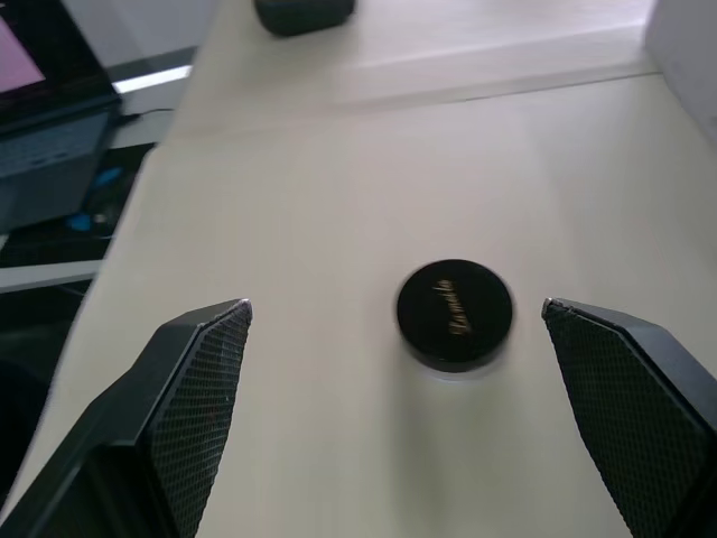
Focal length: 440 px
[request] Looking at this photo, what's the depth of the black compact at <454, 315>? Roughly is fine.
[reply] ~0.19 metres
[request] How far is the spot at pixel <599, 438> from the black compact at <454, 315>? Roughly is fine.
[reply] ~0.11 metres
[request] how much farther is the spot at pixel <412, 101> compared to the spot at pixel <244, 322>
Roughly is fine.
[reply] ~0.22 metres
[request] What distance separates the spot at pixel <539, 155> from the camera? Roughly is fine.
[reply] ~0.27 metres
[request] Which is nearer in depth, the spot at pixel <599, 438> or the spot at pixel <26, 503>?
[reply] the spot at pixel <26, 503>
